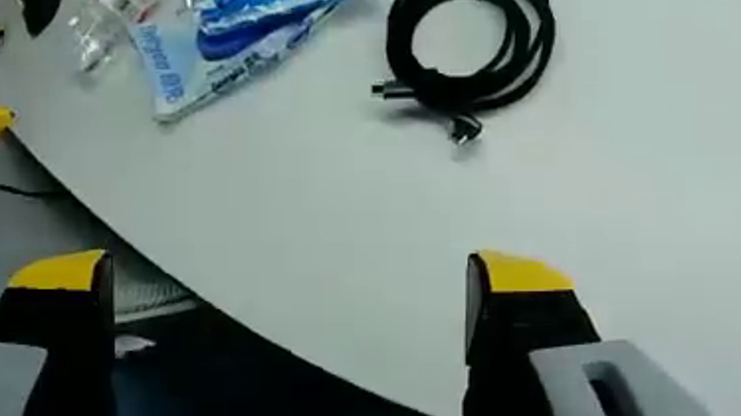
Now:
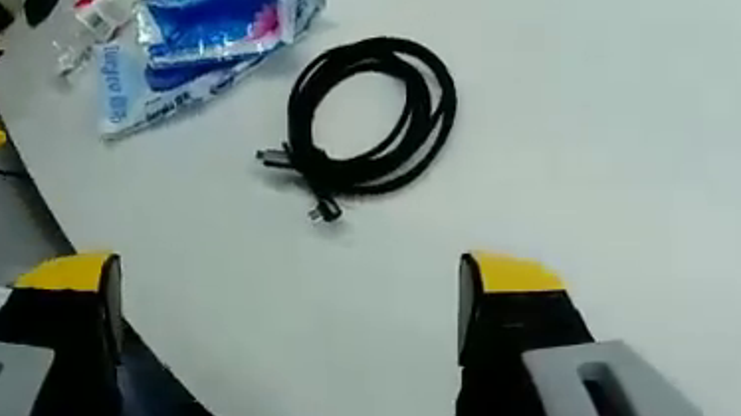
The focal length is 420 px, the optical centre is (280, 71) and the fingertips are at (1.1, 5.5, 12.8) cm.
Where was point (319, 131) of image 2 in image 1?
[424, 57]
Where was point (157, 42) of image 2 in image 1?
[209, 7]
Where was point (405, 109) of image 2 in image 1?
[507, 28]
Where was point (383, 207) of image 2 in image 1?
[511, 119]
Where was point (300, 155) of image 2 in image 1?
[413, 82]
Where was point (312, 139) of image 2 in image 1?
[420, 65]
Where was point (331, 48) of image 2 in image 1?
out of view
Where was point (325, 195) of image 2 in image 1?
[459, 112]
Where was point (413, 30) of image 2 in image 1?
out of view
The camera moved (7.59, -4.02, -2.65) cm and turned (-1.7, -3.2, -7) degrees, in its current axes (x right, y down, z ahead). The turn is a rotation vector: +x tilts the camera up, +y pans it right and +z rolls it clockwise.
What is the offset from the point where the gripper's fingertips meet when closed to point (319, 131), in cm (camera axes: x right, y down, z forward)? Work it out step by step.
In image 1: (424, 57)
Lens distortion: small
Without the rotation = (424, 57) rotated by (1.7, 3.2, 7) degrees = (452, 64)
Shift in x = 452 - 319 = 133 px
Pixels from centre = 452 - 280 = 172 px
Depth = (focal length * move right - pixels from centre * move ahead) / shift = (420 * 7.59 - 172 * (-2.65)) / 133 = (3187.8 - (-455.8)) / 133 = 3643.6 / 133 = 27.4 cm
Right of the camera = (x - centre x) * depth / focal length = (319 - 280) * 27.4 / 420 = 2.5 cm
Down from the camera = (y - centre y) * depth / focal length = (131 - 71) * 27.4 / 420 = 3.9 cm
Offset = (right, down, depth) - fingertips = (2.5, 3.9, 27.4) - (1.1, 5.5, 12.8) = (1.4, -1.6, 14.6) cm
If I closed now, would that point be between the fingertips? no
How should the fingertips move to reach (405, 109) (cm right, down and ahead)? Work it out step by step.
In image 1: (507, 28)
Lens distortion: too large to triangulate
Depth: about 24.1 cm
Right of the camera: about 7.4 cm
Down from the camera: about 2.3 cm
Offset = (right, down, depth) - fingertips = (7.4, 2.3, 24.1) - (1.1, 5.5, 12.8) = (6.3, -3.2, 11.3) cm
If I closed now, would that point be between the fingertips? no
